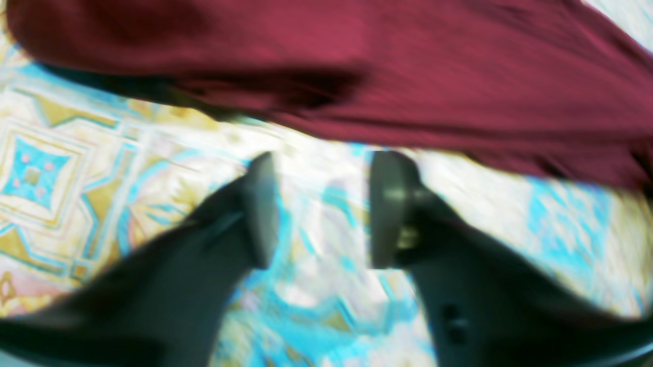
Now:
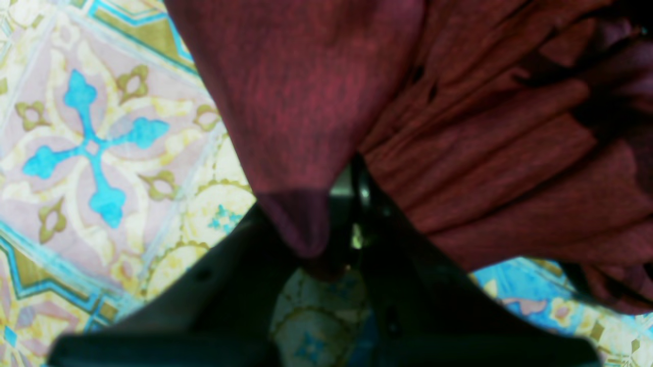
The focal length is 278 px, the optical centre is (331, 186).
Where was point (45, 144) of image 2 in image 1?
out of view
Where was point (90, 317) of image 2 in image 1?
out of view
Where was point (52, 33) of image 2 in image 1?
out of view
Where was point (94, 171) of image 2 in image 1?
out of view
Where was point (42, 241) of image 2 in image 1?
out of view
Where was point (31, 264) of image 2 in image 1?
out of view
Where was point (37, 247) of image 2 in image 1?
out of view
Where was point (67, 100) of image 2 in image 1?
out of view
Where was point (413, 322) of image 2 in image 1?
on the gripper
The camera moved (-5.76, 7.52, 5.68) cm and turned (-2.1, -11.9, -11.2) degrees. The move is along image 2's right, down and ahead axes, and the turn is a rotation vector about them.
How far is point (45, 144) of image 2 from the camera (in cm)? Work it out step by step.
Same point in image 1: out of view, so can't triangulate
Estimated depth ≈ 10.2 cm
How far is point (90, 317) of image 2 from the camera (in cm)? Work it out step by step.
Same point in image 1: out of view, so can't triangulate
Estimated depth ≈ 10.0 cm
